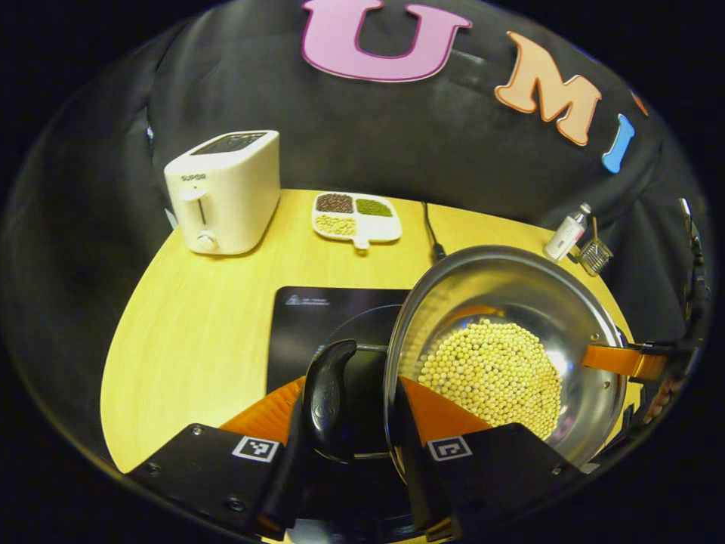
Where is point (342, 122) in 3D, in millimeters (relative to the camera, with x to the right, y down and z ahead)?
(-35, -323, 375)

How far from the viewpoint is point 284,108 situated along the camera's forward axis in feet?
1.10

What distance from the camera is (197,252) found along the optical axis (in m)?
0.30

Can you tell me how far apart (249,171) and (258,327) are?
20.6 centimetres

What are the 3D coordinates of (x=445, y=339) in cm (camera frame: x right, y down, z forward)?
(7.5, 6.8, 20.0)

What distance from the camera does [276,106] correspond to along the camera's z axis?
1.079 feet

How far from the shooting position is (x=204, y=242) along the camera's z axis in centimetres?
26.7

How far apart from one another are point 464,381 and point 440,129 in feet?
1.59

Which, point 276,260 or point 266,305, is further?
point 276,260

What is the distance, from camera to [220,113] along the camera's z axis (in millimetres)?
314

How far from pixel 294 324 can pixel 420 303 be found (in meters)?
0.12

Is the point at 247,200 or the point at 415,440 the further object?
the point at 247,200

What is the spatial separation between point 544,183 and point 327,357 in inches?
27.41

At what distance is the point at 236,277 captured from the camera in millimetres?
288

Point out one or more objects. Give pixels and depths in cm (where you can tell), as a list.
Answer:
- white toaster (224, 193): 22.8 cm
- black induction cooktop (316, 317): 21.9 cm
- black cable (431, 234)
- steel pot (512, 302): 21.5 cm

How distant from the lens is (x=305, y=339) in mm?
201

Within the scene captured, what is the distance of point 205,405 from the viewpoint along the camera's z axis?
6.45 inches

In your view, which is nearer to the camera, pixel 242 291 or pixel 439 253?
pixel 242 291
